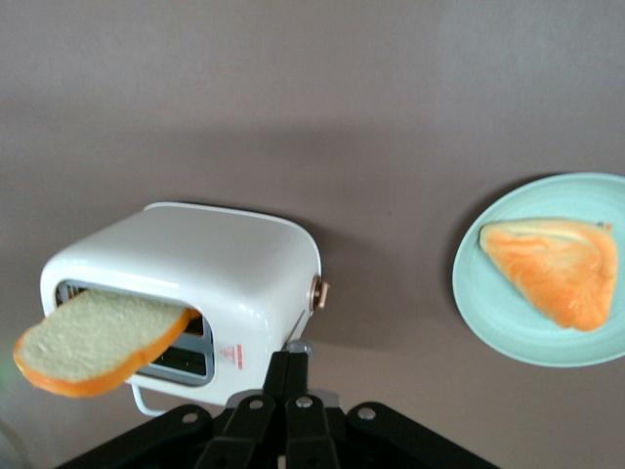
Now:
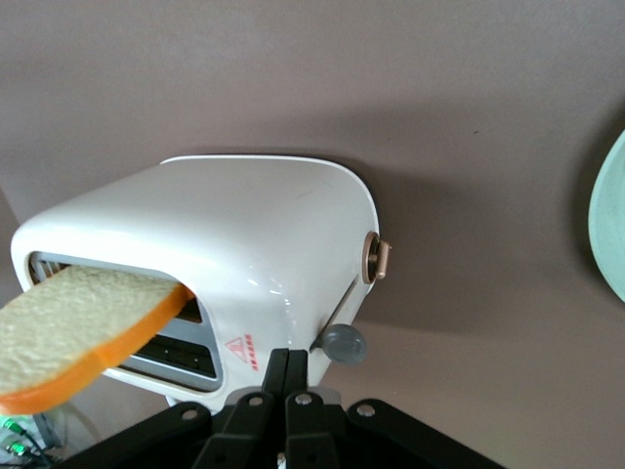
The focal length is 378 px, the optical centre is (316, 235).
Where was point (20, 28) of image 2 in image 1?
[29, 78]
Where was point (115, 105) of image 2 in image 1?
[112, 152]
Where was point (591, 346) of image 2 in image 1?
[455, 358]
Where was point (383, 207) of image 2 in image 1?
[323, 255]
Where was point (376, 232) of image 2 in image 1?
[319, 274]
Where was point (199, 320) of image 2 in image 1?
[201, 334]
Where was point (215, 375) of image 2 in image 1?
[205, 374]
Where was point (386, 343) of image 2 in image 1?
[318, 355]
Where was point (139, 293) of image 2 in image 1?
[157, 314]
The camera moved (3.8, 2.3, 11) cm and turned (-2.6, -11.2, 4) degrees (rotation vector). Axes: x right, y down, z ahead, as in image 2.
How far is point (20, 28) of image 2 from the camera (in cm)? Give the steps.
Match in image 1: (29, 78)
Lens distortion: small
Corrected for the turn = (29, 78) rotated by (2.6, 11.2, -4) degrees = (119, 93)
Parallax in x = 119 - 20 = 99 px
Pixels from centre = 119 - 316 = -197 px
Depth = (focal length * move right - pixels from centre * move ahead) / parallax = (378 * 3.8 - (-197) * 11) / 99 = (1436.4 - (-2167)) / 99 = 3603.4 / 99 = 36.4 cm
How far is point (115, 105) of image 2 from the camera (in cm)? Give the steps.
Match in image 1: (112, 152)
Lens distortion: small
Corrected for the turn = (112, 152) rotated by (2.6, 11.2, -4) degrees = (193, 152)
Parallax in x = 193 - 115 = 78 px
Pixels from centre = 193 - 316 = -123 px
Depth = (focal length * move right - pixels from centre * move ahead) / parallax = (378 * 3.8 - (-123) * 11) / 78 = (1436.4 - (-1353)) / 78 = 2789.4 / 78 = 35.8 cm
